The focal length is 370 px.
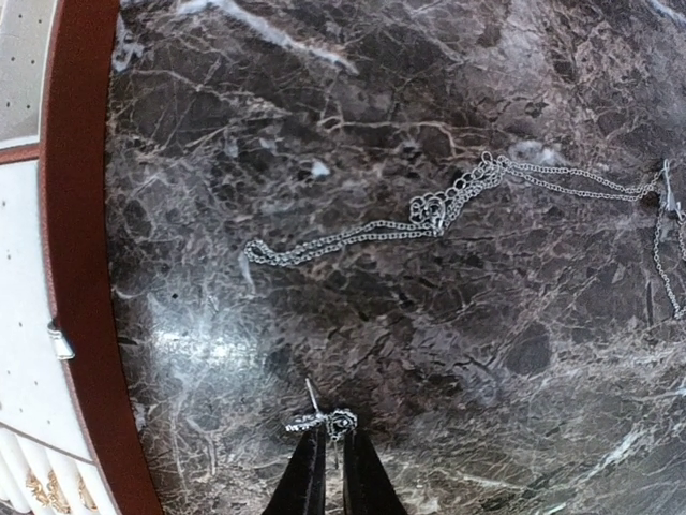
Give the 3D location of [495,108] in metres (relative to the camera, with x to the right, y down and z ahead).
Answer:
(0.041, -0.038, 0.081)

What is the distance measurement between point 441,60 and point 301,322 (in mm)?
76

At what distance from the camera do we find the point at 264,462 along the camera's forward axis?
10.7 centimetres

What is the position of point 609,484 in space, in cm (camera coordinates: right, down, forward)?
(12.1, 9.9, 10.8)

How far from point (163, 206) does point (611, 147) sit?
0.127 metres

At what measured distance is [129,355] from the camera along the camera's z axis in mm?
101

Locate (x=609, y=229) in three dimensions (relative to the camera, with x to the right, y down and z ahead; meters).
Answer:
(0.080, -0.009, 0.086)

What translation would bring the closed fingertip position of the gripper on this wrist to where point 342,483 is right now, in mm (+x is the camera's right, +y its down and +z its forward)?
(3, 23, 14)

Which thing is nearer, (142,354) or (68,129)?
(68,129)

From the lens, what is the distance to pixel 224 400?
0.336ft

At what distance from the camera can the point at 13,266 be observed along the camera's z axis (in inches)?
2.80

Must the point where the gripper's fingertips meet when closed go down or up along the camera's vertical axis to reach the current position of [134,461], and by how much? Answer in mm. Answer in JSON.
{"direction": "down", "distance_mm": 20}

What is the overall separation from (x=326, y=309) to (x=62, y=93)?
8.7 cm

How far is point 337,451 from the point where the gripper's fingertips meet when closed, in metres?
0.014

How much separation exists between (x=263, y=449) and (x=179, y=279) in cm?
6.0

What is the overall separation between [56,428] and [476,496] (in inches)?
5.67

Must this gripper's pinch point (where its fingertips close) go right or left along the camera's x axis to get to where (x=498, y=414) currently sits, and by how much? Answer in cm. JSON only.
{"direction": "right", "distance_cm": 5.1}

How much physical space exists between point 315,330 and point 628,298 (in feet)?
0.324

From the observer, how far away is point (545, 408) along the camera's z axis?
3.91 inches

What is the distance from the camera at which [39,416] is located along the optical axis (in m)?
0.082

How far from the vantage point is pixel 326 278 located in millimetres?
93

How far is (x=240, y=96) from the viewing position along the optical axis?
0.084 m

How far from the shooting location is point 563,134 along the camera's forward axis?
0.082m

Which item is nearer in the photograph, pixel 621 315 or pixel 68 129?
pixel 68 129
